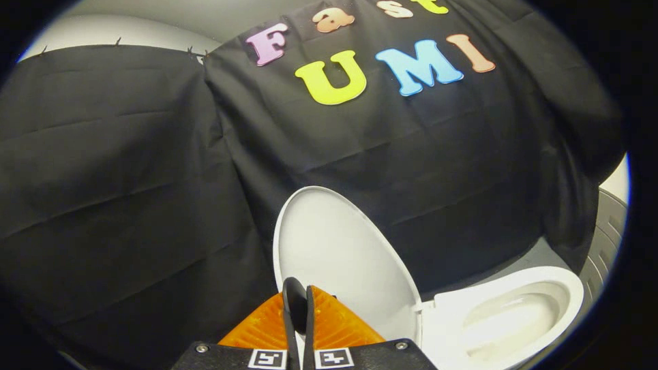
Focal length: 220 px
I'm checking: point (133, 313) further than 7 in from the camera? Yep
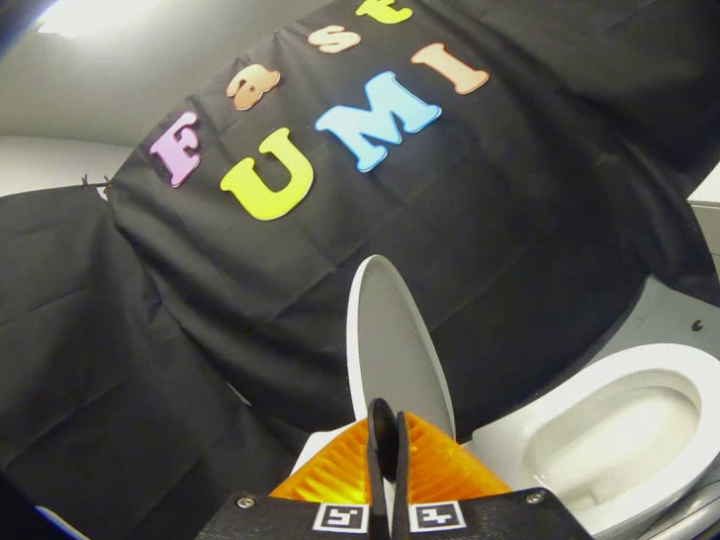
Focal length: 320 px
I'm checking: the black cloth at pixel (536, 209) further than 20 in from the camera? Yep
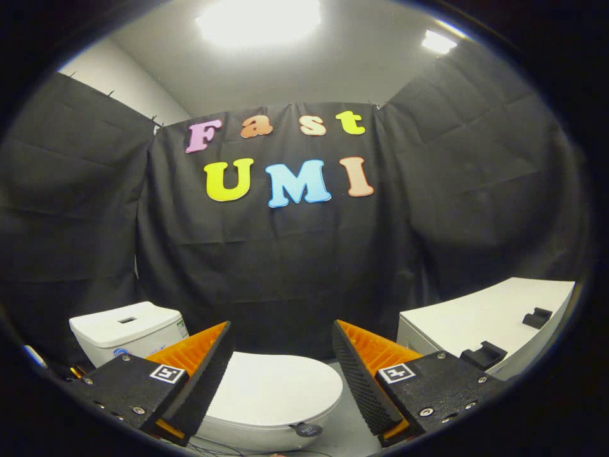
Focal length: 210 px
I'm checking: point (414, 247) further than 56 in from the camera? Nope
